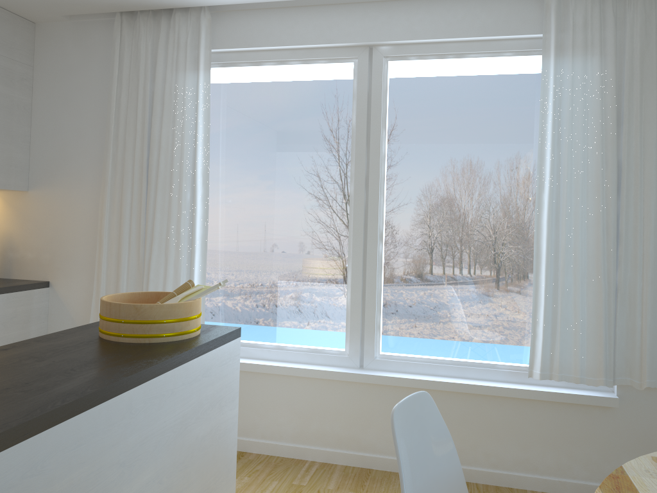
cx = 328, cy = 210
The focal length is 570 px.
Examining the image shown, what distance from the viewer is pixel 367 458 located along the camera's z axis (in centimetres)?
325

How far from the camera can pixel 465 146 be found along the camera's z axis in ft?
10.7

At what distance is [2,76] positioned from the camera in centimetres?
363

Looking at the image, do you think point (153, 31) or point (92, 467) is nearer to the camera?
point (92, 467)

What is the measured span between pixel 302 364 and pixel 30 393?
84.2 inches

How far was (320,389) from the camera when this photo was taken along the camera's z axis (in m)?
3.34

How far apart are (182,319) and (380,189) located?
162cm

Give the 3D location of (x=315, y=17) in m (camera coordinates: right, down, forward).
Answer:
(-0.08, -1.16, 3.41)

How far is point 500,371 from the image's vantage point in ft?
10.4

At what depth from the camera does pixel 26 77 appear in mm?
3827

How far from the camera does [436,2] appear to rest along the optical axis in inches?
128

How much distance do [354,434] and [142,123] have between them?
2296 mm

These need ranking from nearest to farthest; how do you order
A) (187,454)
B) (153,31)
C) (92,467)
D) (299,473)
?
1. (92,467)
2. (187,454)
3. (299,473)
4. (153,31)

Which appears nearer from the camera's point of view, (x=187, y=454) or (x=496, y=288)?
(x=187, y=454)

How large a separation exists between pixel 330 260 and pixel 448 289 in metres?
0.72

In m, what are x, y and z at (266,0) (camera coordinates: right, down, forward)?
(-0.37, -1.24, 3.36)

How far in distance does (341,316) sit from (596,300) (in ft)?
4.61

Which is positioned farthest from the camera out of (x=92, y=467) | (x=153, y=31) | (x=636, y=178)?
(x=153, y=31)

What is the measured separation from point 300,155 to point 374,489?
6.33 ft

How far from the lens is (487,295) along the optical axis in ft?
10.6

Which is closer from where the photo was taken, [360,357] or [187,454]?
[187,454]

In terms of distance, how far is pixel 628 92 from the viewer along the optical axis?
292cm

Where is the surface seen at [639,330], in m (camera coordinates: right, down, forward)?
(1.57, 0.61, 2.86)
